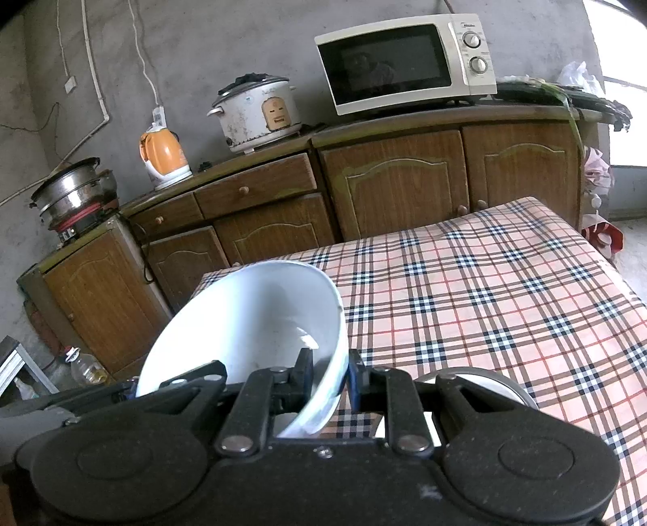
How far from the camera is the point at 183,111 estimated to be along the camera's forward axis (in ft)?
3.726

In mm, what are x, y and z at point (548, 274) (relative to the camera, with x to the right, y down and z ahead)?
(385, -15, 416)

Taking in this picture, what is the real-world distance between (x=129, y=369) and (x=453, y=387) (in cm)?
142.3

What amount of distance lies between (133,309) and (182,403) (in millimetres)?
1231

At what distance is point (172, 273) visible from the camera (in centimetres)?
104.6

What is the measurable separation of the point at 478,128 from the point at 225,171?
0.695m

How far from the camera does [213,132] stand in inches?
46.76

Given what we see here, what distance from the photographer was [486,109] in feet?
1.905

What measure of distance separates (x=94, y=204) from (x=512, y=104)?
147.4 cm

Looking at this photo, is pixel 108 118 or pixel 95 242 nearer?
pixel 95 242

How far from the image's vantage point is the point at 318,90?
1.033m

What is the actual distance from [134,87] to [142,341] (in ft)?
4.160

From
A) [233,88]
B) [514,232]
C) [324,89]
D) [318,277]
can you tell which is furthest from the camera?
[324,89]

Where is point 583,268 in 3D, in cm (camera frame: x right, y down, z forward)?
(45.8, -2.7, 38.8)

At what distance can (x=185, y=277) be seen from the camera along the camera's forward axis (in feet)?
3.417

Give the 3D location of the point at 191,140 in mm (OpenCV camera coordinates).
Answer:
(-631, -678, 1214)

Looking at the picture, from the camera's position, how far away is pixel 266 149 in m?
0.758

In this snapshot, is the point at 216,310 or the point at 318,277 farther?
the point at 216,310

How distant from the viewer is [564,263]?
41.7 centimetres

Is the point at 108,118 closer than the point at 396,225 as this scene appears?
No

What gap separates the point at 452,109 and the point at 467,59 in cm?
16.9

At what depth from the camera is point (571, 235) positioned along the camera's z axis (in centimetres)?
46.5

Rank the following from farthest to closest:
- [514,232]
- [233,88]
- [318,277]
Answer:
1. [233,88]
2. [514,232]
3. [318,277]
